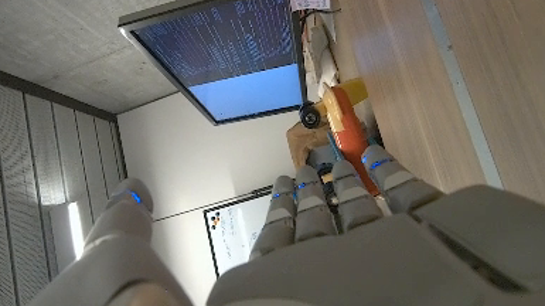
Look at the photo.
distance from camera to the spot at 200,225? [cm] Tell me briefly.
The spot at 200,225 lies at roughly 226 centimeters from the camera.
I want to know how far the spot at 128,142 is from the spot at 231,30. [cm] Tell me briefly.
Taking depth into account, the spot at 128,142 and the spot at 231,30 are 204 centimeters apart.
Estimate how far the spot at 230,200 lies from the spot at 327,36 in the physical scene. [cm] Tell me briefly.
Measured in 3D, the distance from the spot at 327,36 to the spot at 230,200 is 132 centimeters.
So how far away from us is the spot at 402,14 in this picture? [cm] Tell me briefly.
The spot at 402,14 appears at a camera distance of 33 centimeters.
